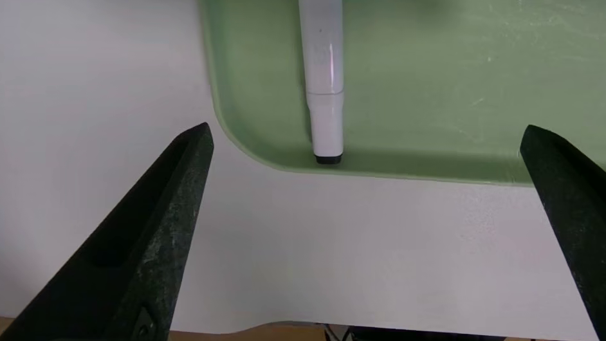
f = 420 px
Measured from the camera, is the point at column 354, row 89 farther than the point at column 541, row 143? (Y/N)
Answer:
Y.
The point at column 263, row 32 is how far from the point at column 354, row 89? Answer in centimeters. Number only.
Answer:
4.5
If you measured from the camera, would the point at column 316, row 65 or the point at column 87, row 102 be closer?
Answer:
point at column 316, row 65
